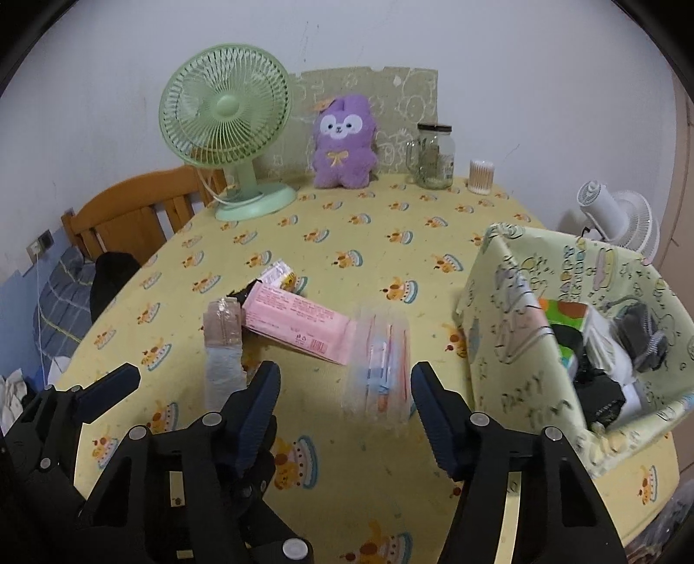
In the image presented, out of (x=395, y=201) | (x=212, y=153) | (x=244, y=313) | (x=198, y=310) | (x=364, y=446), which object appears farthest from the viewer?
(x=395, y=201)

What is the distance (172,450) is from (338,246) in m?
0.305

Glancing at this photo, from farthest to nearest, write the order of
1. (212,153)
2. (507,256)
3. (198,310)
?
(212,153)
(198,310)
(507,256)

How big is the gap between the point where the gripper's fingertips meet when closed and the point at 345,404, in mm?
59

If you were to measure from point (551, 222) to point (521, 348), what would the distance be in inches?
31.02

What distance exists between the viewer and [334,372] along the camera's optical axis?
0.197 m

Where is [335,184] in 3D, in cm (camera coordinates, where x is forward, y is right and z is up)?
(52.7, -1.9, 24.0)

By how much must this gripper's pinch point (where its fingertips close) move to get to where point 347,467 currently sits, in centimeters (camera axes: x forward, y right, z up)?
(1.1, 0.1, -6.7)

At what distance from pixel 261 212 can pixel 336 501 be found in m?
0.448

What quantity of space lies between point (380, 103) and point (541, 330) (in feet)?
1.991

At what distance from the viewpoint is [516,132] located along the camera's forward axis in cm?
47.0

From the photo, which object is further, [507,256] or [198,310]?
[198,310]

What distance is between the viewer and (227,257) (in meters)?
0.346

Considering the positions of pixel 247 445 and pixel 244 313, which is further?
pixel 244 313

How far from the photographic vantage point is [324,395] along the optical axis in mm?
183

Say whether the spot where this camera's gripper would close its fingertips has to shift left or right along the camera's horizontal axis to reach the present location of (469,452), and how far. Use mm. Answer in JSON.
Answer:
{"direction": "right", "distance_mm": 33}

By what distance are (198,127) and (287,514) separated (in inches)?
17.98

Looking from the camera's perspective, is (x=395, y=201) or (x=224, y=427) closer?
(x=224, y=427)

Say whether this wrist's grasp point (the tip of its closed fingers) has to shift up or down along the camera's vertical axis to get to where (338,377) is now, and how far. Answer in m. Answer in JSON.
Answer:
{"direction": "down", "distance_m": 0.022}

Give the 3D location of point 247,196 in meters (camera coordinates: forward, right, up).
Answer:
(0.474, -0.191, 0.200)

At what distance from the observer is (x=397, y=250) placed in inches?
12.60

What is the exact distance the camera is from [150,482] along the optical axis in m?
0.045

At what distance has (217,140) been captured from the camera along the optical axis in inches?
12.60

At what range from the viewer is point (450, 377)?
7.22 inches

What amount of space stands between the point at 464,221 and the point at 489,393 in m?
0.320

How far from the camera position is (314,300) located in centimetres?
26.2

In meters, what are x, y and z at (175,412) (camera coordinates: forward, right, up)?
(0.170, -0.136, -0.092)
